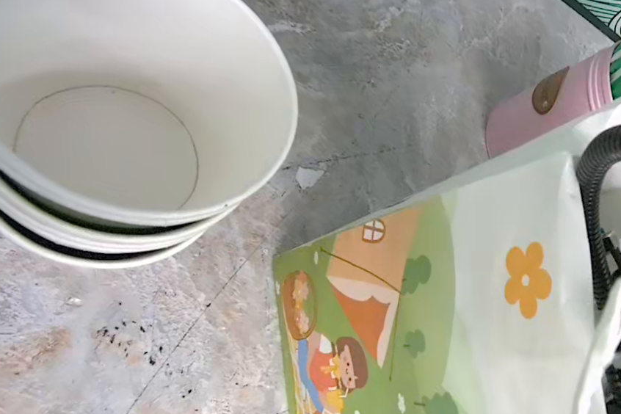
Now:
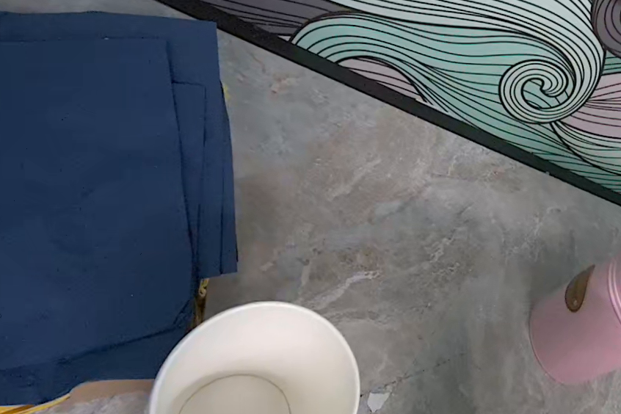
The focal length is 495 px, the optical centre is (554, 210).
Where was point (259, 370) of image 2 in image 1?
[147, 83]
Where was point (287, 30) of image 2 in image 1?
out of view
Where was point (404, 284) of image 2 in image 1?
[342, 49]
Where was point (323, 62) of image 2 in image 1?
out of view
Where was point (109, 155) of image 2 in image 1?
out of view
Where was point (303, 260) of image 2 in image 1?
out of view
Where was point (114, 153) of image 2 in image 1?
out of view
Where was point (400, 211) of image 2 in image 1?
out of view
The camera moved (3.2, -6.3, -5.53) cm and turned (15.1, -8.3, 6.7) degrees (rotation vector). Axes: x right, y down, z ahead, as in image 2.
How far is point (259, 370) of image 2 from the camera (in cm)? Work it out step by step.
In image 1: (147, 83)
Lens distortion: small, but non-square pixels can throw off triangulation
Depth by eye ≈ 30.2 cm
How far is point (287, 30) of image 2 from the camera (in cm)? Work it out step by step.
In image 1: out of view, so can't triangulate
Depth by eye ≈ 53.9 cm
